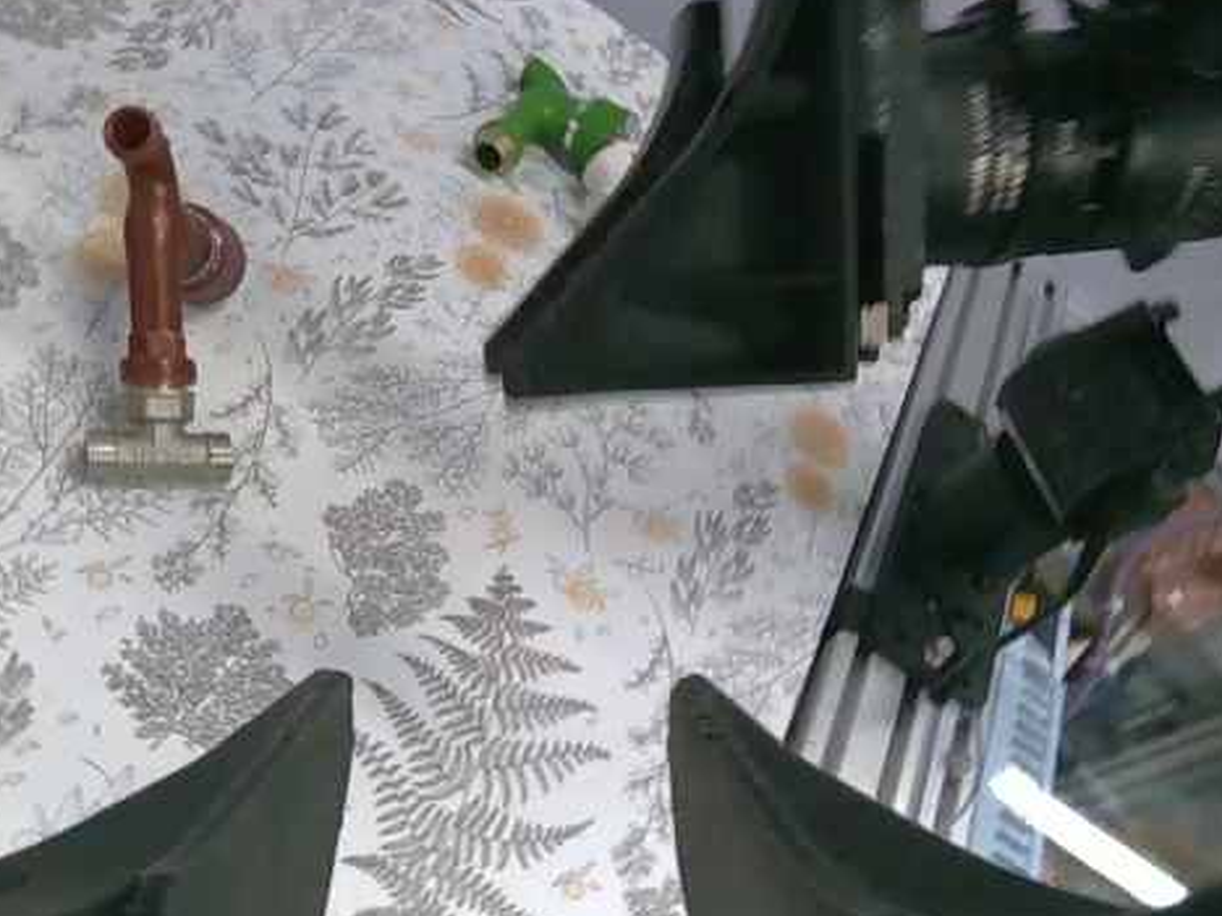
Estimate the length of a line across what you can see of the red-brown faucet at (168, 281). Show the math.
Physical span ≈ 11.4 cm
Opposite edges: (158, 481), (175, 170)
Apparent span = √((175 - 158)² + (481 - 170)²) = 311 px
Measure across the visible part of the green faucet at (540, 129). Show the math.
Physical span ≈ 5.1 cm
Opposite edges: (509, 107), (586, 162)
Apparent span = √((586 - 509)² + (162 - 107)²) = 95 px
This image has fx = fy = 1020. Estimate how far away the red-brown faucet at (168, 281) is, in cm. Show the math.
Distance = focal length × physical span / apparent span = 1020 × 11.4 / 311 = 37.4 cm
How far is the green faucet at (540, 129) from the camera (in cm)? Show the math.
Distance = focal length × physical span / apparent span = 1020 × 5.1 / 95 = 54.8 cm
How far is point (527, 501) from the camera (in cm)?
45.0
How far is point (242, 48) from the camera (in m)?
0.52
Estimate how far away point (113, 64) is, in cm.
48.0
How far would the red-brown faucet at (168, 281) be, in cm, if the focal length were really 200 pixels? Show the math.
Distance = focal length × physical span / apparent span = 200 × 11.4 / 311 = 7.3 cm
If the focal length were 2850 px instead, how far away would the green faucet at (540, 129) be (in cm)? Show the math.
Distance = focal length × physical span / apparent span = 2850 × 5.1 / 95 = 153.0 cm
